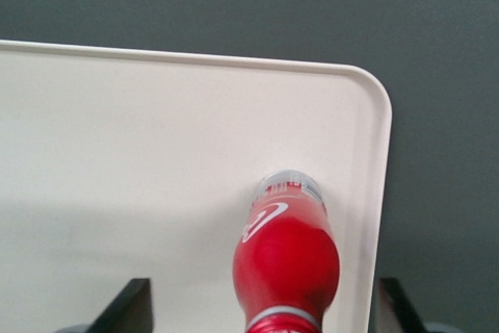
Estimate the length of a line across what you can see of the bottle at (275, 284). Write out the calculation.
True size: about 4.3 cm
Edge pixels: (234, 284), (337, 284)
Size in pixels = 337 - 234 = 103 px
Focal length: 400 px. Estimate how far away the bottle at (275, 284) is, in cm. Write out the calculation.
Depth = focal length * true size / size in pixels = 400 * 4.3 / 103 = 16.7 cm
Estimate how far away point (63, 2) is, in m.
0.276
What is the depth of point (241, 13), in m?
0.279
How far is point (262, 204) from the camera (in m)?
0.223
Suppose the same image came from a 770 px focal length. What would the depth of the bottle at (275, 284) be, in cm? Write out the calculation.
Depth = focal length * true size / size in pixels = 770 * 4.3 / 103 = 32.1 cm
